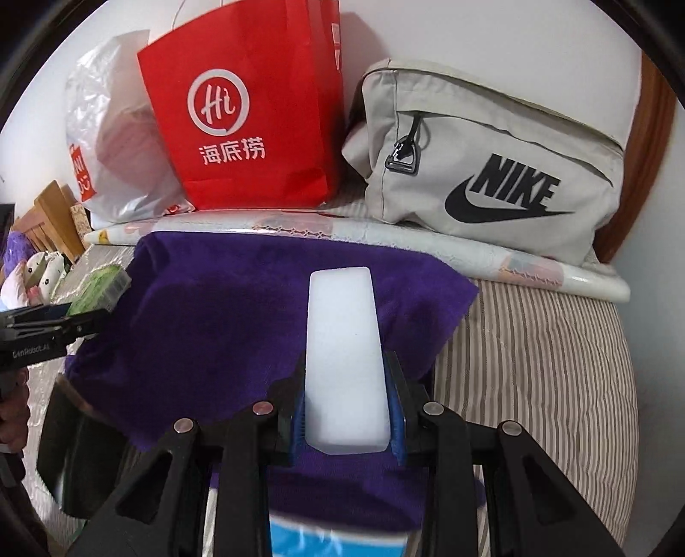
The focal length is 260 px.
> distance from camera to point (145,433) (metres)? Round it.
Approximately 0.15 m.
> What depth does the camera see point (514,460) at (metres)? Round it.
Approximately 0.05 m.
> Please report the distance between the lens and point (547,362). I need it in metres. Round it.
Approximately 0.19 m.
